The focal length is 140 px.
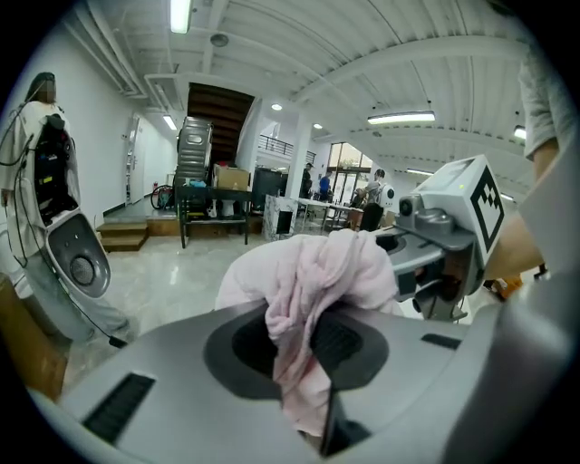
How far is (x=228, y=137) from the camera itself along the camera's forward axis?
3.05 metres

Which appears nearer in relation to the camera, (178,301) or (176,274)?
(178,301)

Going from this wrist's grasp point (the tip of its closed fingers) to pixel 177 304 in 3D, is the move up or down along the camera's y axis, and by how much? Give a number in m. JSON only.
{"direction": "down", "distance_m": 0.561}

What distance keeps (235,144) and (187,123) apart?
1.82 meters

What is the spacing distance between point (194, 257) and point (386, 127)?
14.863 ft

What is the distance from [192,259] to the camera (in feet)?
4.92

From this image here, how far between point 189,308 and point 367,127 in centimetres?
458.0

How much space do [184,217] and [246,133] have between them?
239.4 centimetres

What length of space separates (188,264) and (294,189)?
236.1 cm

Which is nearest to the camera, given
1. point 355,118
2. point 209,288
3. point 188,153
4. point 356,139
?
point 209,288

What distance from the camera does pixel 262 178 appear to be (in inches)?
109.33

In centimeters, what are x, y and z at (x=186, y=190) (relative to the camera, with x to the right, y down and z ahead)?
(-133.4, -51.8, 145.6)

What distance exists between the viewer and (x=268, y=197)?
98.50 inches

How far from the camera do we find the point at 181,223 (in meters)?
1.56

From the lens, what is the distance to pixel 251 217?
2.77m

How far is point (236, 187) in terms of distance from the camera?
73.76 inches

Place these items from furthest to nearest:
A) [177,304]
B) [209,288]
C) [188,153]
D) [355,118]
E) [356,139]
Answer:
[356,139] → [355,118] → [188,153] → [209,288] → [177,304]

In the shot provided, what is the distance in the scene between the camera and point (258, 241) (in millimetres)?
2446

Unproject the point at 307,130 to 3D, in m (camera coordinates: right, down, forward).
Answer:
(0.353, -2.150, 2.531)

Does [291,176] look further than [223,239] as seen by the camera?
Yes

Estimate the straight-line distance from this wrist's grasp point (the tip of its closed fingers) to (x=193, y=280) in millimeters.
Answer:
1545

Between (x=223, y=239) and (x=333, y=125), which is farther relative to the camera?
(x=333, y=125)

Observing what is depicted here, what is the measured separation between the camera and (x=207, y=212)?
211.9cm

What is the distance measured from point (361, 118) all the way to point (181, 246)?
4.30m

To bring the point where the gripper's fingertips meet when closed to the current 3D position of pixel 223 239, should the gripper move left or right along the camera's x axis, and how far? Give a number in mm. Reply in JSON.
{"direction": "left", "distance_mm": 1176}

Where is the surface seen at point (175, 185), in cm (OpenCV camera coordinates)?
(-199.9, -79.7, 188.4)

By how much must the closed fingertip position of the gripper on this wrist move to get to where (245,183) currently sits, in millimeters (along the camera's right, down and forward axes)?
(-843, -925, 2232)
